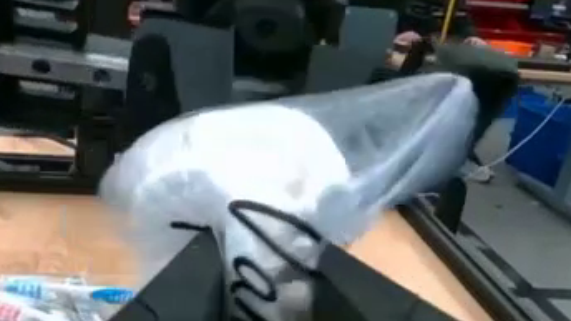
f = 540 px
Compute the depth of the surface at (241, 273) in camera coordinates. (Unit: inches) about 3.7 inches
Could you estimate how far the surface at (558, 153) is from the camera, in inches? about 126.0 inches
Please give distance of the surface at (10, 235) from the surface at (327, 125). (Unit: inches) about 18.7 inches
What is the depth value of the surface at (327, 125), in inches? about 4.6 inches
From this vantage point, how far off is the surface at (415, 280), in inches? about 20.9 inches
